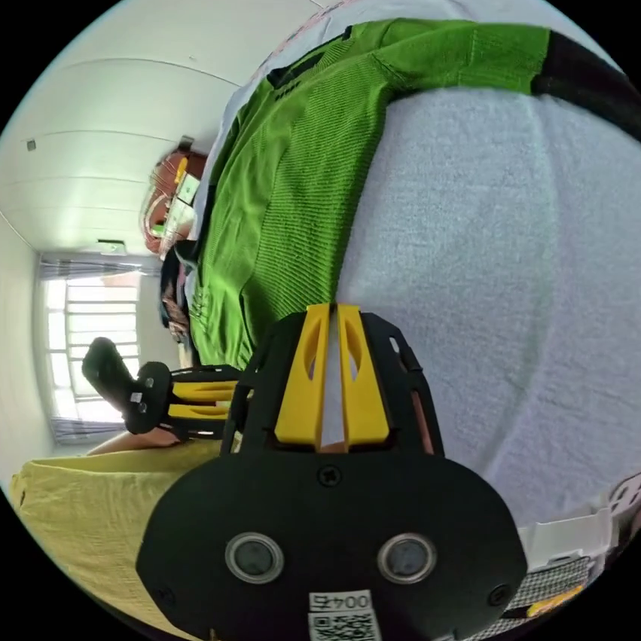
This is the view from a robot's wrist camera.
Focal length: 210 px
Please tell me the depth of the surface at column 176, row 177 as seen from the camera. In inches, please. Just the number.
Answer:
41.1
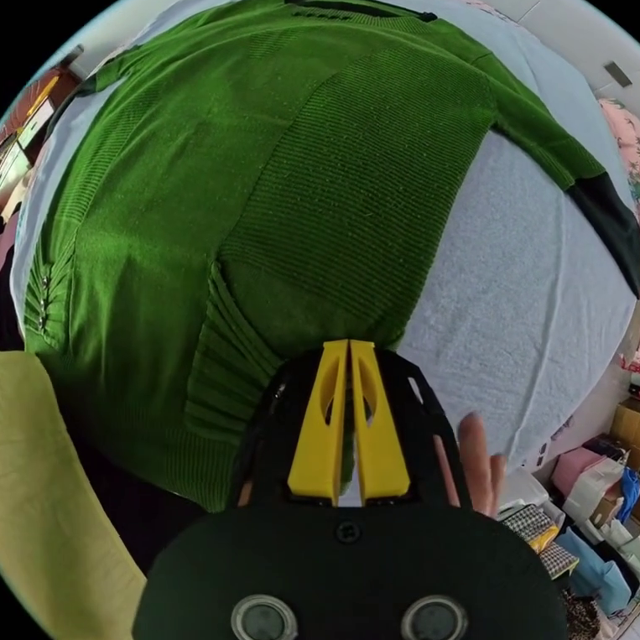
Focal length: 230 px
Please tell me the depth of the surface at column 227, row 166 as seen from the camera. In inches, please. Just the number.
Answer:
6.5
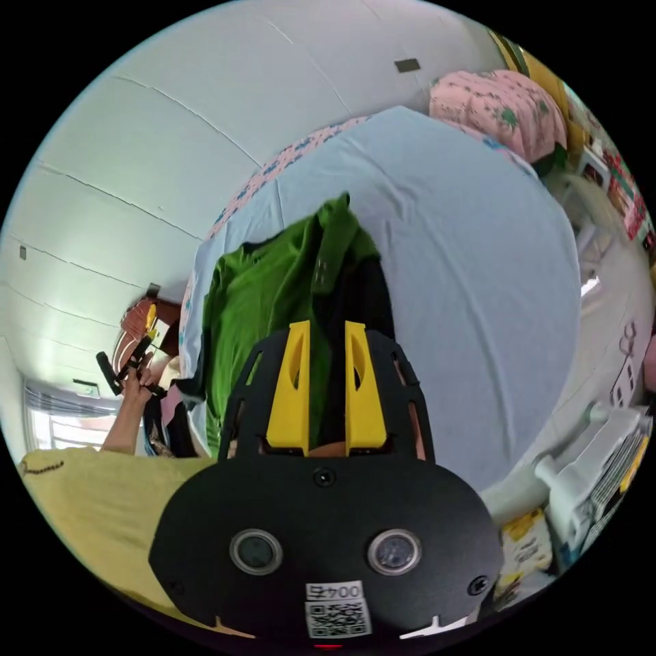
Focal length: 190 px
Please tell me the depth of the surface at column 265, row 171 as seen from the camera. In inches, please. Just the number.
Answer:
25.7
